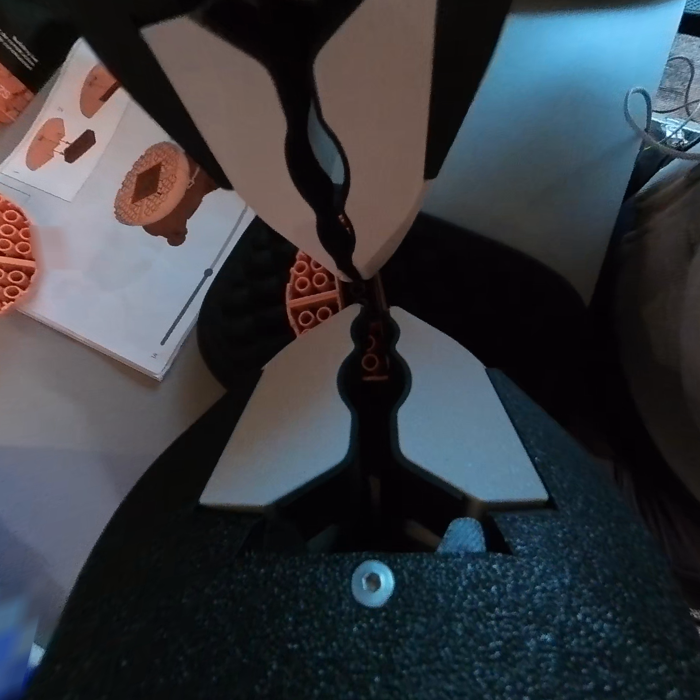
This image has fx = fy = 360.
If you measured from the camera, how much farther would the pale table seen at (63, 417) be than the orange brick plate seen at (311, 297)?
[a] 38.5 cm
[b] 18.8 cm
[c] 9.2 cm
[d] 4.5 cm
d
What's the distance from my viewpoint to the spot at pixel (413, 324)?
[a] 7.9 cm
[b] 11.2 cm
b
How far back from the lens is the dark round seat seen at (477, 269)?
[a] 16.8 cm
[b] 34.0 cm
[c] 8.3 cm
a
